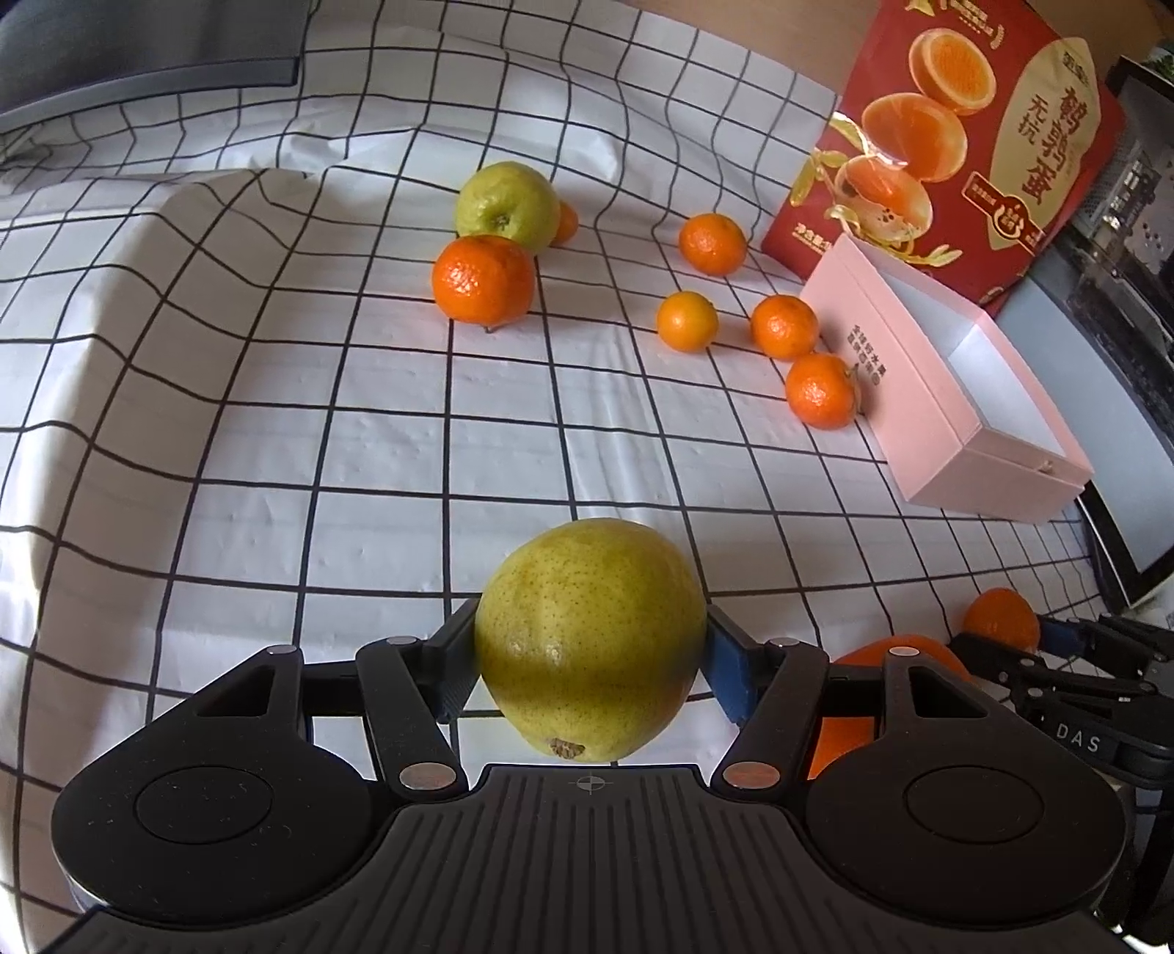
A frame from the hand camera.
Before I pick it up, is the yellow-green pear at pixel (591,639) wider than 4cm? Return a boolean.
true
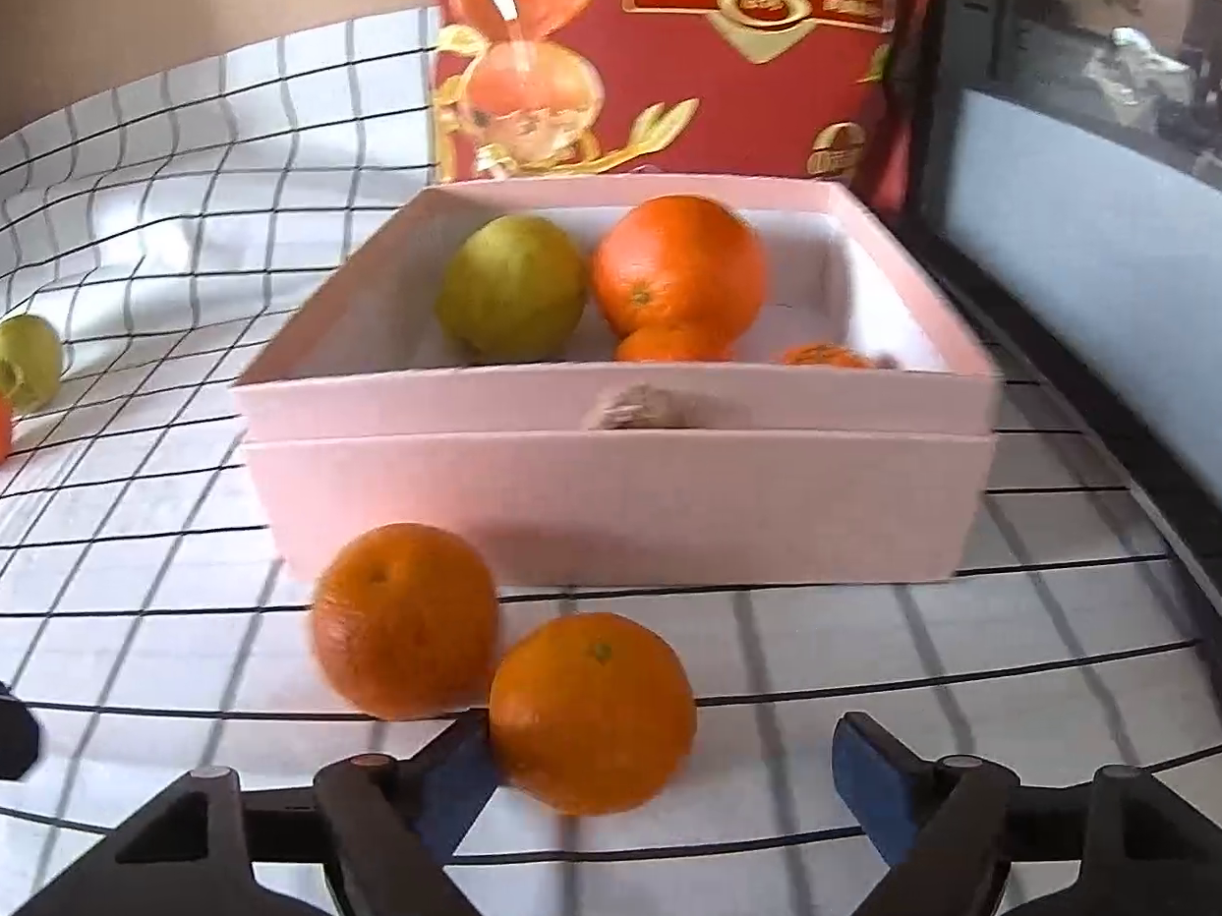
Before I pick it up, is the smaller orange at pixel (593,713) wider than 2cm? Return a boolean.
true
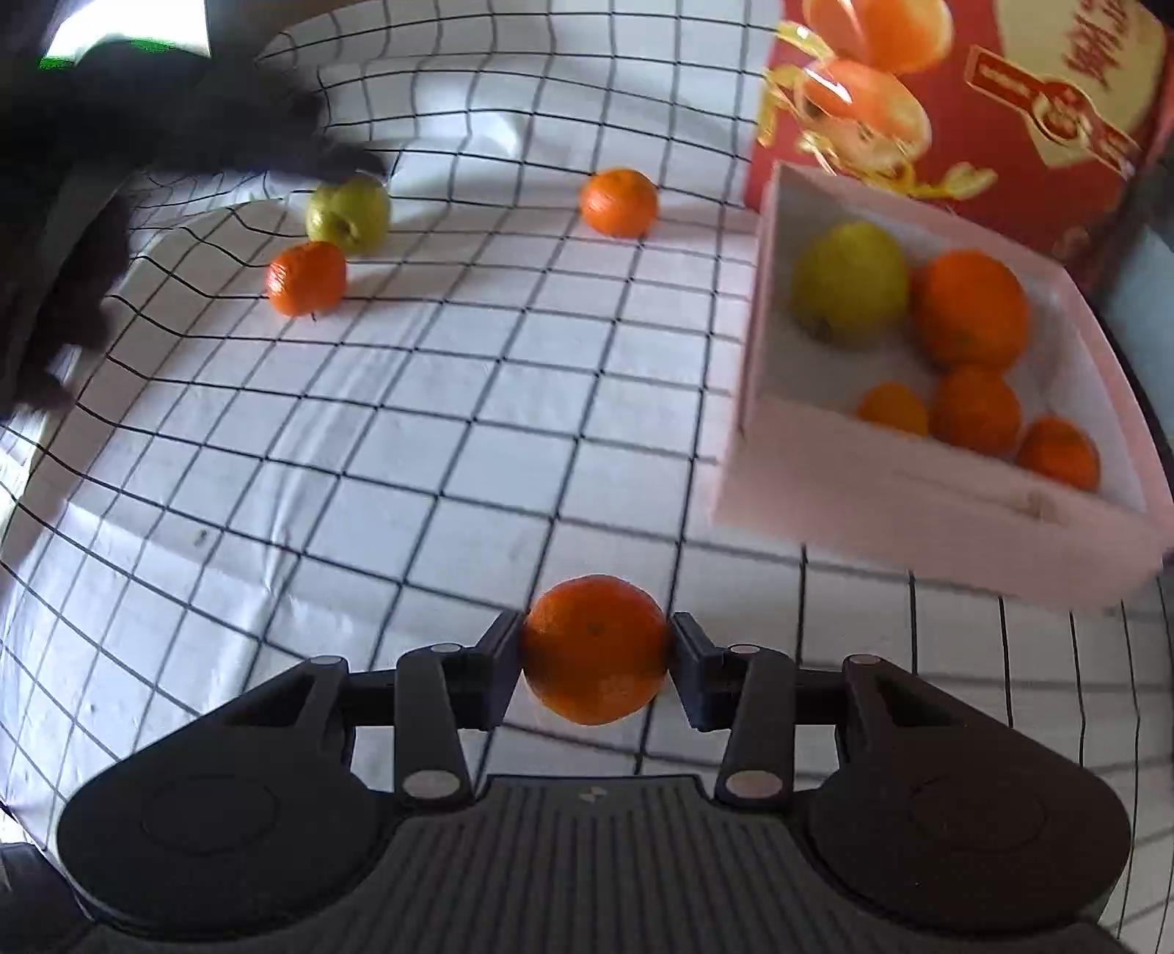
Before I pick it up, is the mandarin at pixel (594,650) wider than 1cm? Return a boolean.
true
